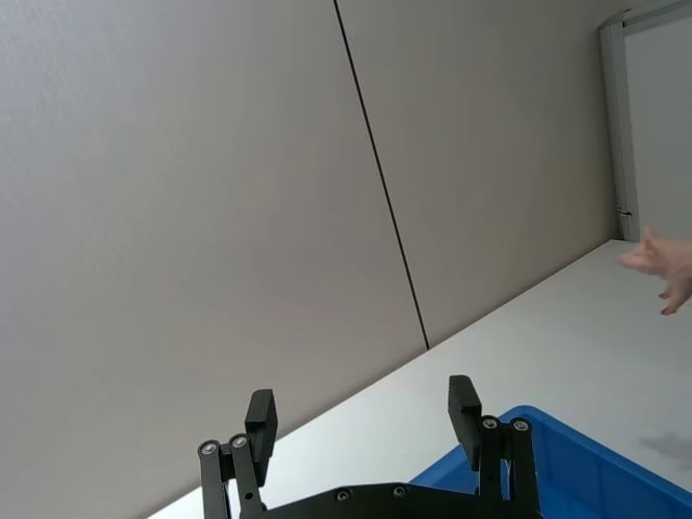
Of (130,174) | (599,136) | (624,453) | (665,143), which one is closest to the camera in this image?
(624,453)

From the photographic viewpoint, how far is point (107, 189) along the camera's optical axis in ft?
1.412

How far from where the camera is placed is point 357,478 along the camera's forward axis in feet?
1.439

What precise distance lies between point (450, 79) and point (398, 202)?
0.613 ft

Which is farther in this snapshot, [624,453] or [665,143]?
[665,143]

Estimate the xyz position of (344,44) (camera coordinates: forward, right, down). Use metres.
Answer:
(0.515, -0.001, -0.264)

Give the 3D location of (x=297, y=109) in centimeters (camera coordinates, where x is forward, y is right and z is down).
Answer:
(50.3, -5.6, -18.0)

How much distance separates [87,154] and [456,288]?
515 millimetres

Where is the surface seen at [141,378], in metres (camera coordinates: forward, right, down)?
(0.476, -0.229, 0.132)

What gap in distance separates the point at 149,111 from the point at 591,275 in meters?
0.685

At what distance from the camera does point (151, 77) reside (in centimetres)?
43.0

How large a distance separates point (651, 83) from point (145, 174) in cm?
74.3

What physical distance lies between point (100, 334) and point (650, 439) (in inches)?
21.89

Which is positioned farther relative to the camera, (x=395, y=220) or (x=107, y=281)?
(x=395, y=220)

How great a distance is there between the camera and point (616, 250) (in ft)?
2.489

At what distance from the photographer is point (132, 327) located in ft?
1.519

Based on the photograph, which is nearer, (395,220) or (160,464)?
(160,464)

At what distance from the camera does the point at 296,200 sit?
0.522 m

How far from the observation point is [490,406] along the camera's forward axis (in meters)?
0.484

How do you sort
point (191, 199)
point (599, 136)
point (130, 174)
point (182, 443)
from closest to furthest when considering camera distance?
point (130, 174)
point (191, 199)
point (182, 443)
point (599, 136)

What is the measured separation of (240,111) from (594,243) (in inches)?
26.48

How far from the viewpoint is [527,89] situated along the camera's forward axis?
2.137ft

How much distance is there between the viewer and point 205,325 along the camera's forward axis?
49.8 centimetres
